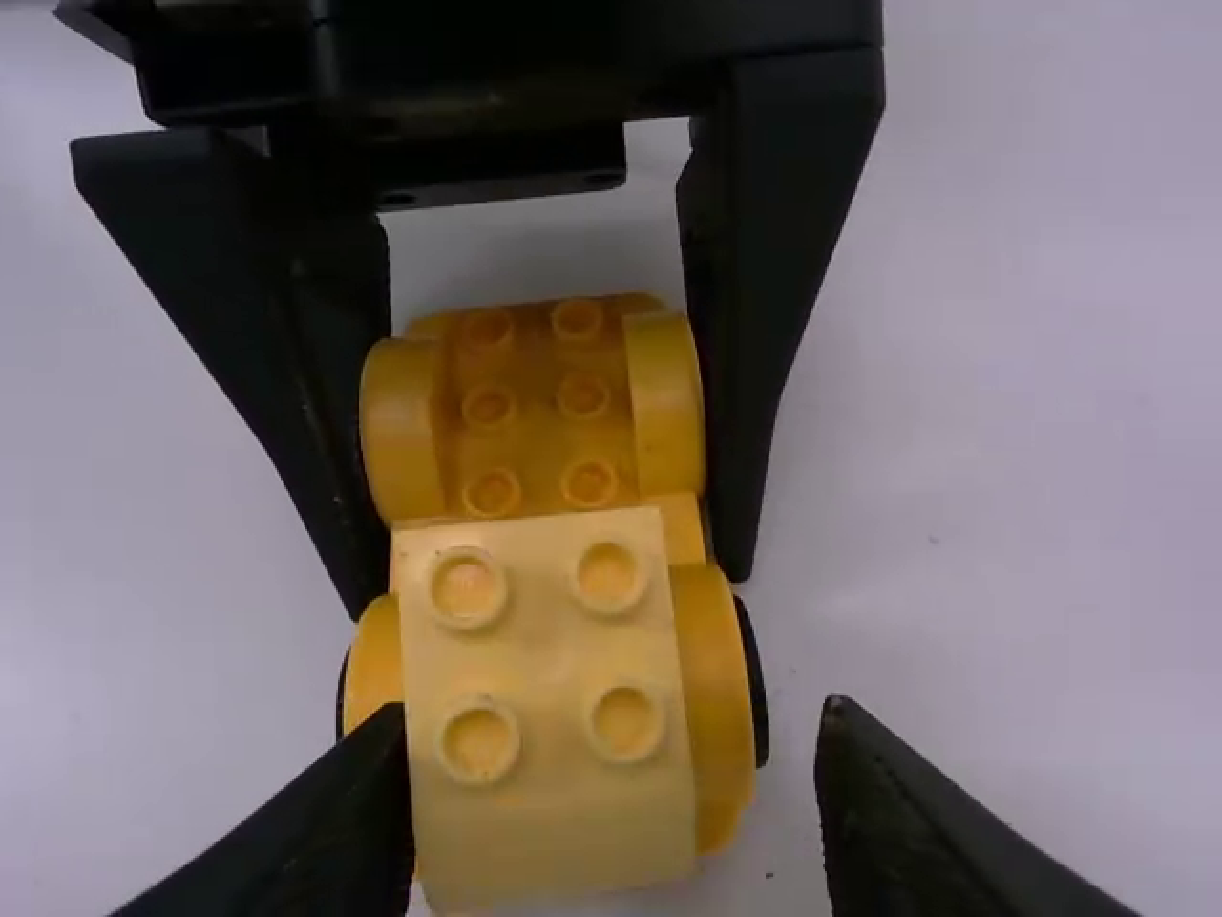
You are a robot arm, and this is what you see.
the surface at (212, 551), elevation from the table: 0 mm.
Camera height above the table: 133 mm.
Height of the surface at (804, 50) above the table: 76 mm.
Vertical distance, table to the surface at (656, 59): 76 mm.
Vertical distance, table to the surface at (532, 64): 77 mm.
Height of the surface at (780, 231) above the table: 58 mm.
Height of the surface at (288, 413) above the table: 42 mm.
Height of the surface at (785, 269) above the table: 54 mm.
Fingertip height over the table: 33 mm.
